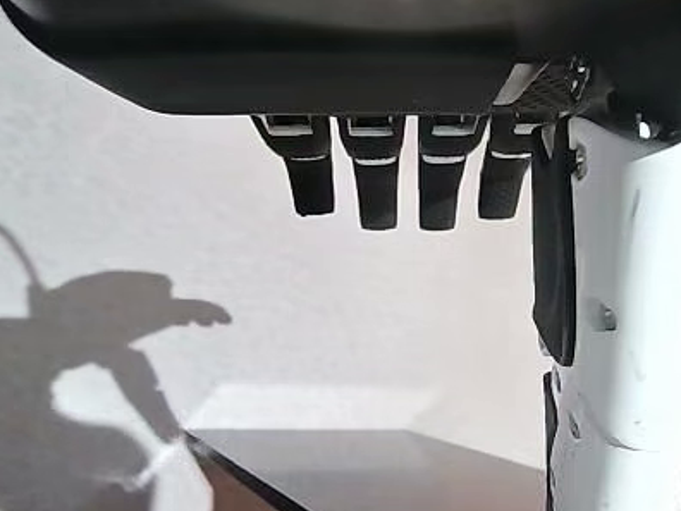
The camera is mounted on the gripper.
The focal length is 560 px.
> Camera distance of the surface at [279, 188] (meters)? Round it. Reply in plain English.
The surface at [279, 188] lies at roughly 0.70 m from the camera.
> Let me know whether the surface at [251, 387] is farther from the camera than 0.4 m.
yep
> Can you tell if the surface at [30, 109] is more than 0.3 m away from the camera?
yep
